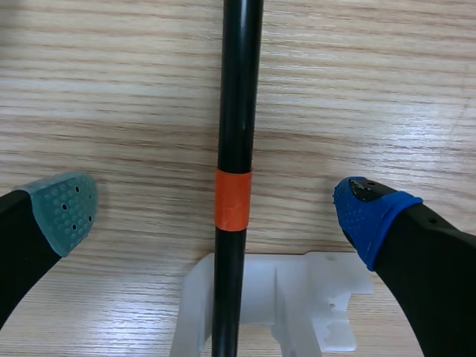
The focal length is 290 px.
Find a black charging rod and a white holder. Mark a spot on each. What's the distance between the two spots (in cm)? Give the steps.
Black charging rod: pixel (238, 104), depth ≈ 8.9 cm
White holder: pixel (297, 298), depth ≈ 12.6 cm
Gap across the image ≈ 7.9 cm
Depth gap = 12.6 - 8.9 = 3.7 cm
Straight-line distance = √(gap across the image² + depth gap²) = √(7.9² + 3.7²) = 8.7 cm
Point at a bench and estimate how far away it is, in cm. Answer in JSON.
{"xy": [387, 89], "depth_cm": 11.3}
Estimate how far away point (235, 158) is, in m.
0.09
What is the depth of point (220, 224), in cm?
10.3
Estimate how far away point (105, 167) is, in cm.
12.4
